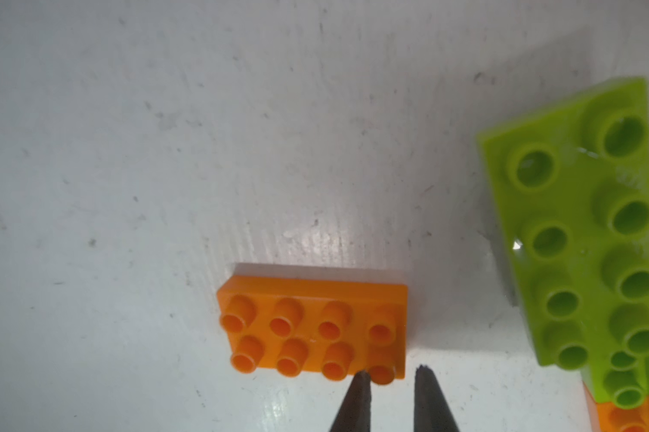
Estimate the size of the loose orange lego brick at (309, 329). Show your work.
Physical span: about 6.2 cm
Edge pixels: (220, 324), (406, 335)
Apparent span = sqrt((406 - 220)^2 + (335 - 324)^2) = 186 px
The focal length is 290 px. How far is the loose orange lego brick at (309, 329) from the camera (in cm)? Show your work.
Depth = focal length * physical span / apparent span = 290 * 6.2 / 186 = 9.7 cm
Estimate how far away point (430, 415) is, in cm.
7.2
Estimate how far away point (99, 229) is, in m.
0.102
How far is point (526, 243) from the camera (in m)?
0.070
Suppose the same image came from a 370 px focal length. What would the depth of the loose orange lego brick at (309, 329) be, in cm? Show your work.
Depth = focal length * physical span / apparent span = 370 * 6.2 / 186 = 12.3 cm
